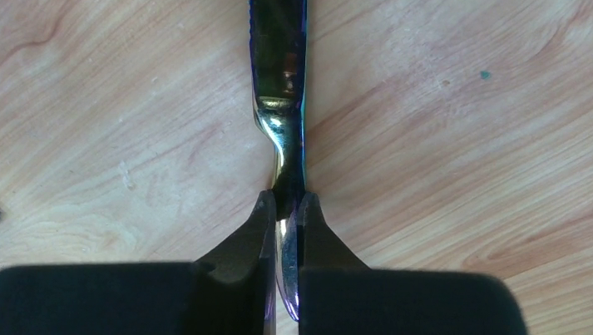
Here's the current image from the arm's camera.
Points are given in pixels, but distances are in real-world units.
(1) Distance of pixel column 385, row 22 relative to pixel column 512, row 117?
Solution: 5.9 centimeters
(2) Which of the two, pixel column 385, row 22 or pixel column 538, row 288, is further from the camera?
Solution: Pixel column 538, row 288
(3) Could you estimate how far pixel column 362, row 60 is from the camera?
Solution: 12.3 centimeters
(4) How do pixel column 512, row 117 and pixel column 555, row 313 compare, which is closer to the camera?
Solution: Pixel column 512, row 117
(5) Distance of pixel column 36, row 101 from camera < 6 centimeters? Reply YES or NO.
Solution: NO
